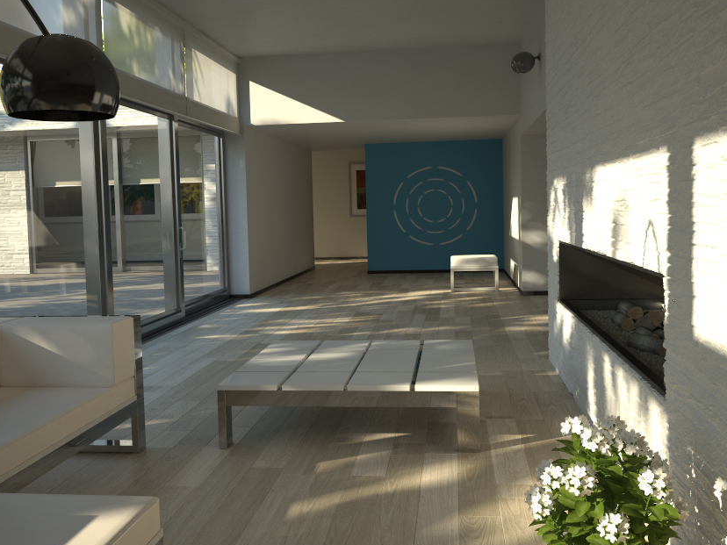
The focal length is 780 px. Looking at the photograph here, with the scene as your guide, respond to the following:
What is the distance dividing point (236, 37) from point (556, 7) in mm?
4618

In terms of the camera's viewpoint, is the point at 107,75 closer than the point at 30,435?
Yes

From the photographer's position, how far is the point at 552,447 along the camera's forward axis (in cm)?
361

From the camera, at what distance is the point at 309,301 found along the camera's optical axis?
9.49 m

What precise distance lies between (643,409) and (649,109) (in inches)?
42.0

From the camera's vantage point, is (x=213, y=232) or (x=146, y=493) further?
(x=213, y=232)

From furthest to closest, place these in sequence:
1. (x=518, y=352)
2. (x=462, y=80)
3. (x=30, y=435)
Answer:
(x=462, y=80)
(x=518, y=352)
(x=30, y=435)

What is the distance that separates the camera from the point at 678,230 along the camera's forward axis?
235cm

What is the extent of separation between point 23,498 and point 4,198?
313 centimetres

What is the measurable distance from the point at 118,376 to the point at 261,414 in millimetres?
1063

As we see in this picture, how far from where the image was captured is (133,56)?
6.51 m

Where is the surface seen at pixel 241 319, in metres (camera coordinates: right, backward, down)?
(-1.26, -8.03, 0.49)

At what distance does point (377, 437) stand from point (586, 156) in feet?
5.68

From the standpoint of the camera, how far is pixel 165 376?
5.34m

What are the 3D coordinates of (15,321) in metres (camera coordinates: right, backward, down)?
(-1.56, -3.48, 0.22)

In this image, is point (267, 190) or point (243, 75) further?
point (267, 190)

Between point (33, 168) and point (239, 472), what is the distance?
282 centimetres

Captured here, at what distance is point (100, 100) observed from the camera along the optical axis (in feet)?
6.09

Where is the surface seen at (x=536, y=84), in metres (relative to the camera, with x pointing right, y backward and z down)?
(1.69, -7.61, -1.84)

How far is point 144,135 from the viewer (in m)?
7.14

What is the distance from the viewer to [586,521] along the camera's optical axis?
1.97m

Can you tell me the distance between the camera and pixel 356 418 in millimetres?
4182

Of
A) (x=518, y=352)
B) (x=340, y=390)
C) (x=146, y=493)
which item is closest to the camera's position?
(x=146, y=493)
